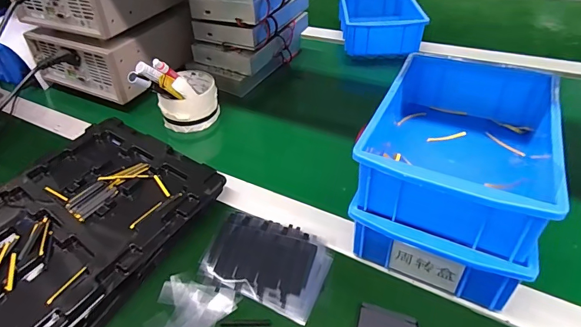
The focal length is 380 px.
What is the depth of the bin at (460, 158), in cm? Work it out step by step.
Edge pixels: (352, 158), (564, 158)
Physical size ≈ 19.0 cm
Apparent size = 564 - 352 = 212 px
Depth = focal length * physical size / apparent size = 380 * 19.0 / 212 = 34.1 cm
